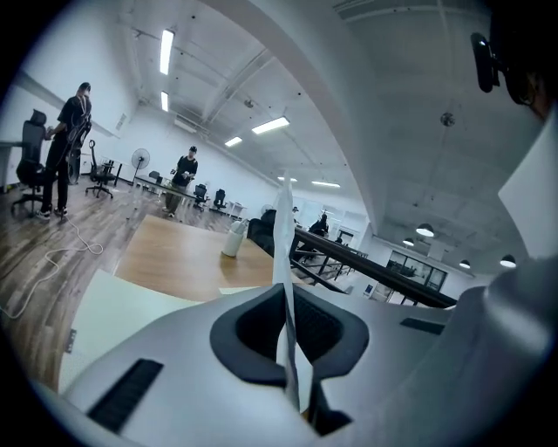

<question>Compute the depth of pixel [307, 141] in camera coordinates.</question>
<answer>3.49 m</answer>
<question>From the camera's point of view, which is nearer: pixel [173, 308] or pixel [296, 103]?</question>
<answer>Pixel [173, 308]</answer>
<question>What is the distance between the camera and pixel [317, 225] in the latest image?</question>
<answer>3.64 m</answer>
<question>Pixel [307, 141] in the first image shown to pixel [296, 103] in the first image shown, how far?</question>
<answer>1.30 m</answer>
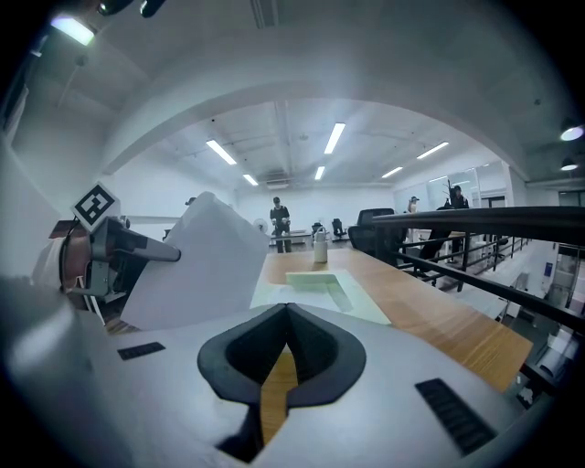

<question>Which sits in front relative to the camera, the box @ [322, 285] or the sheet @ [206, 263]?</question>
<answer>The sheet</answer>
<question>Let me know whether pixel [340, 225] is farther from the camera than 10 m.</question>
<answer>No</answer>
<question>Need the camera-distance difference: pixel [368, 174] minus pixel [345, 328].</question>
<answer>5.03 m</answer>
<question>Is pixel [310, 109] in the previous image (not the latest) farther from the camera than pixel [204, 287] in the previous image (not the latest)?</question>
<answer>Yes</answer>
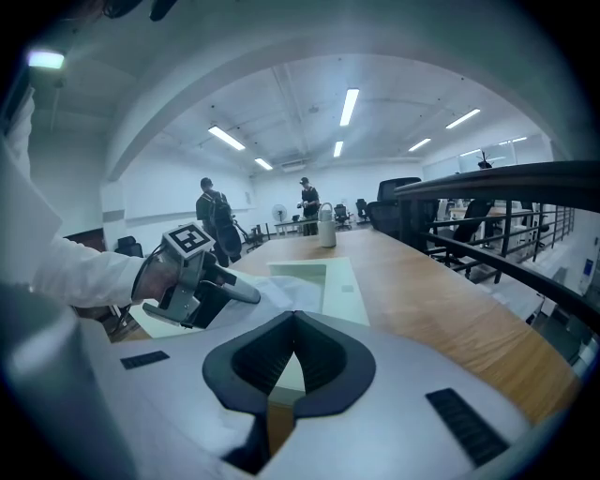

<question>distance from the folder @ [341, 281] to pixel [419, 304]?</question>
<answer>0.16 m</answer>
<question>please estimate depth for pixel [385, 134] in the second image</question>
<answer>2.91 m</answer>
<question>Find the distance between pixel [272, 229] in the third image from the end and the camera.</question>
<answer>1.20 m</answer>
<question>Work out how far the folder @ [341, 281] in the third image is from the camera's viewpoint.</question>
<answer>0.25 m</answer>
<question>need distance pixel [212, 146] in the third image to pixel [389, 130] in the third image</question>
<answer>5.31 m</answer>
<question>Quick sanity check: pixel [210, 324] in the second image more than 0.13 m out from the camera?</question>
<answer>No</answer>
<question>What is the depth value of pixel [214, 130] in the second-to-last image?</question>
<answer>2.32 m</answer>
